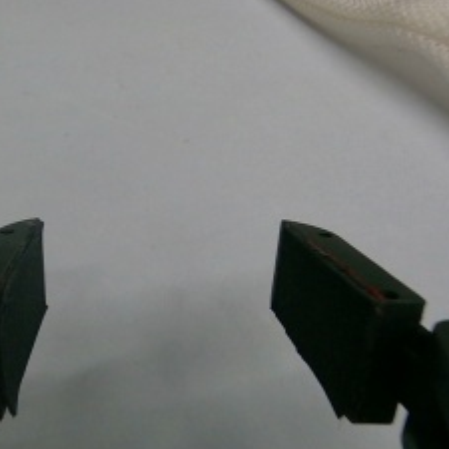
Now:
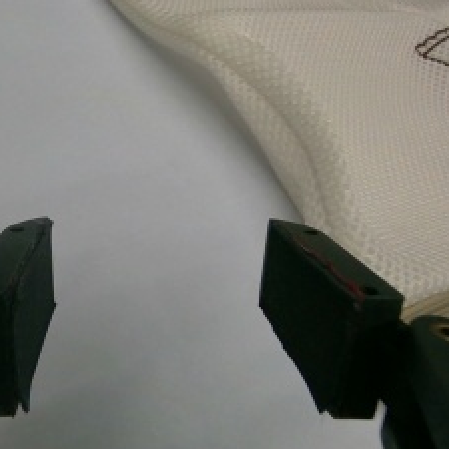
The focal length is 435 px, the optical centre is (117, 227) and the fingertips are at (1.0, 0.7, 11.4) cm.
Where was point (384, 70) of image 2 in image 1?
out of view
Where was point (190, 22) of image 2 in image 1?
[394, 8]
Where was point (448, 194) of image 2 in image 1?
out of view
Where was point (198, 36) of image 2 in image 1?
[407, 19]
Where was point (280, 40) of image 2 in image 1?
out of view
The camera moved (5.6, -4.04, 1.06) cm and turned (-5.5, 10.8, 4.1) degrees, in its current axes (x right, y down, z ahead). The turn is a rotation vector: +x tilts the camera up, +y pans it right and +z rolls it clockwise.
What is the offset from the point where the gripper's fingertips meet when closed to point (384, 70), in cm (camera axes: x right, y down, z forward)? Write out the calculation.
In image 1: out of view, so can't triangulate
Depth ≈ 24.9 cm
Right of the camera ≈ 15.4 cm
Down from the camera ≈ -9.1 cm
From the fingertips = (right, down, depth) - fingertips = (15.4, -9.1, 24.9) - (1.0, 0.7, 11.4) = (14.4, -9.8, 13.5) cm
Would the fingertips close on that exact spot? no
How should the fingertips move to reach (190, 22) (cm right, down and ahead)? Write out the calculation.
In image 1: (394, 8)
Lens distortion: small
With the camera's turn undone = (394, 8) rotated by (5.5, -10.8, -4.1) degrees = (285, -40)
Shift in x = 285 - 190 = 95 px
Pixels from centre = 285 - 117 = 168 px
Depth = (focal length * move right - pixels from centre * move ahead) / shift = (435 * 5.6 - 168 * 1.06) / 95 = (2436 - 178.08) / 95 = 2257.92 / 95 = 23.8 cm
Right of the camera = (x - centre x) * depth / focal length = (190 - 117) * 23.8 / 435 = 4.0 cm
Down from the camera = (y - centre y) * depth / focal length = (22 - 227) * 23.8 / 435 = -11.2 cm
From the fingertips = (right, down, depth) - fingertips = (4.0, -11.2, 23.8) - (1.0, 0.7, 11.4) = (3.0, -11.9, 12.4) cm
Would the fingertips close on that exact spot? no
